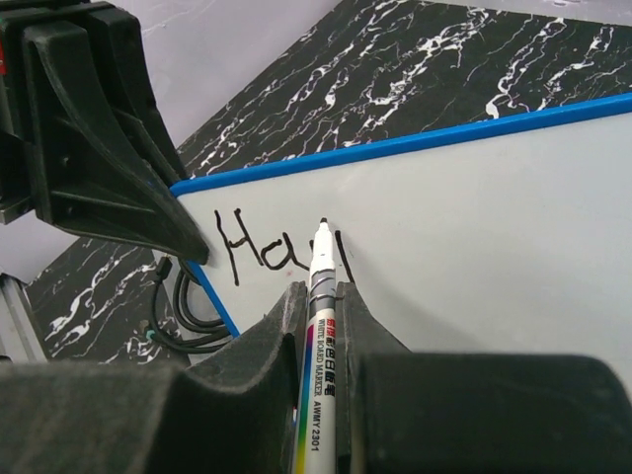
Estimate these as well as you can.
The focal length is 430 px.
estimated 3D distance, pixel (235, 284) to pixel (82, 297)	399 mm
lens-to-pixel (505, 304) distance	201 mm
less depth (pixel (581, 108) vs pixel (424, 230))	pixel (581, 108)
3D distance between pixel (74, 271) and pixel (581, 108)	620 mm
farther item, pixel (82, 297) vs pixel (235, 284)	pixel (82, 297)
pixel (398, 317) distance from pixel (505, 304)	54 mm
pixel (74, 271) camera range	594 mm
